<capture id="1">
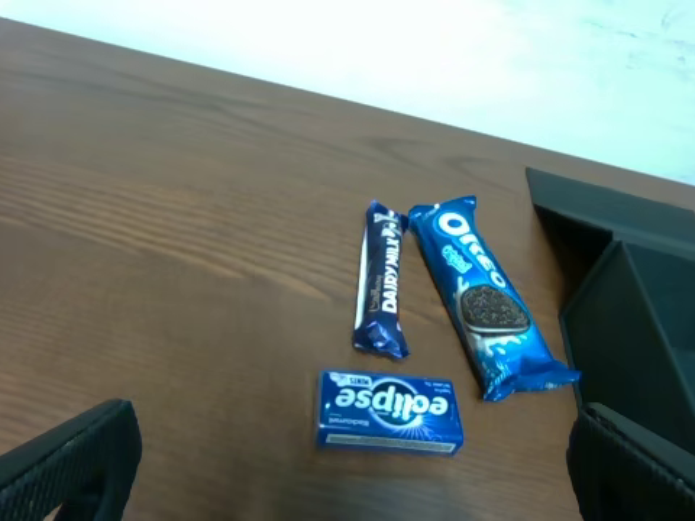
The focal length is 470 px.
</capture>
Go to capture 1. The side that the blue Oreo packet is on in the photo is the right.
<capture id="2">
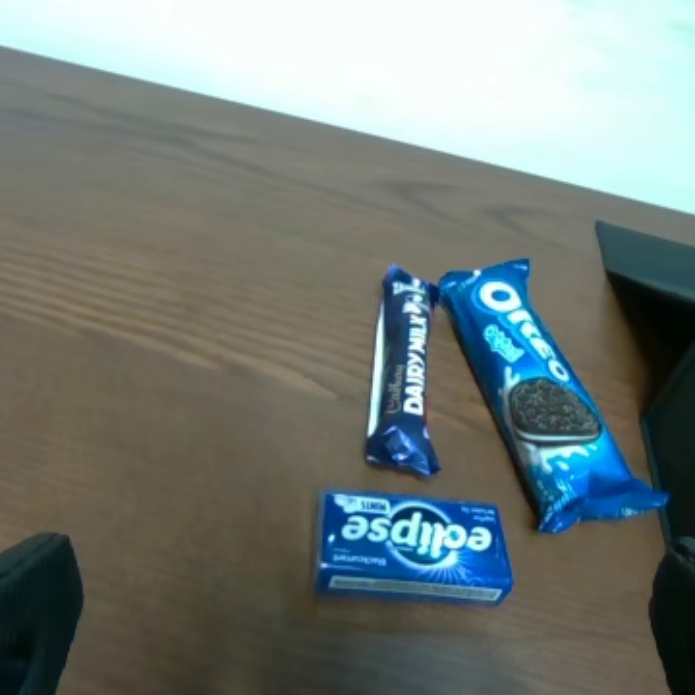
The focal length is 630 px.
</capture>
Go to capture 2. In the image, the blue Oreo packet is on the right.
